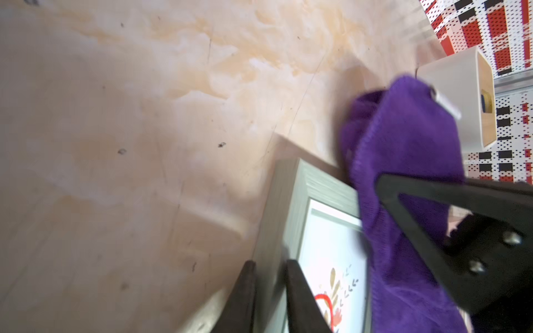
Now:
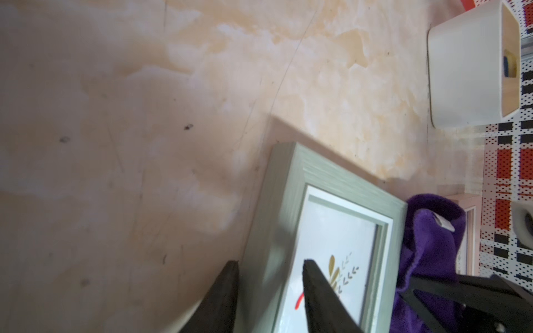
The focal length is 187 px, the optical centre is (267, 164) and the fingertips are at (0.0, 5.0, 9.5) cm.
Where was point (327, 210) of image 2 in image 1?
[328, 223]
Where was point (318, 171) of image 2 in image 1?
[320, 186]
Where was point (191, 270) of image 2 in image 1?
[215, 279]
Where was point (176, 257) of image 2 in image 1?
[203, 265]
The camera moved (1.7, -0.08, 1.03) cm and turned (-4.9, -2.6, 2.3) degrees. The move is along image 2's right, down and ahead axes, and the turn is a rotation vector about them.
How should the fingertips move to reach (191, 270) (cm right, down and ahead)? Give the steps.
Same point in image 1: (215, 279)
Lens distortion: small
Without the rotation = (215, 279) rotated by (4.9, 2.6, -2.3) degrees = (230, 259)
Parallax in x = 230 - 191 = 39 px
Pixels from centre = 230 - 267 = -37 px
Depth = (focal length * move right - pixels from centre * move ahead) / parallax = (187 * 1.7 - (-37) * 1.03) / 39 = (317.9 - (-38.11)) / 39 = 356.01 / 39 = 9.1 cm
Right of the camera ≈ -3.8 cm
Down from the camera ≈ 4.9 cm
From the fingertips = (right, down, depth) - fingertips = (-3.8, 4.9, 9.1) - (0.0, 5.0, 9.5) = (-3.8, -0.1, -0.4) cm
Between the fingers? maybe
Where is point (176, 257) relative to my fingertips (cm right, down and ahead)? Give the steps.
Same point in image 1: (203, 265)
Lens distortion: small
Without the rotation = (203, 265) rotated by (4.9, 2.6, -2.3) degrees = (218, 246)
Parallax in x = 218 - 176 = 42 px
Pixels from centre = 218 - 267 = -49 px
Depth = (focal length * move right - pixels from centre * move ahead) / parallax = (187 * 1.7 - (-49) * 1.03) / 42 = (317.9 - (-50.47)) / 42 = 368.37 / 42 = 8.8 cm
Right of the camera ≈ -4.3 cm
Down from the camera ≈ 4.1 cm
From the fingertips = (right, down, depth) - fingertips = (-4.3, 4.1, 8.8) - (0.0, 5.0, 9.5) = (-4.3, -0.9, -0.7) cm
Between the fingers? maybe
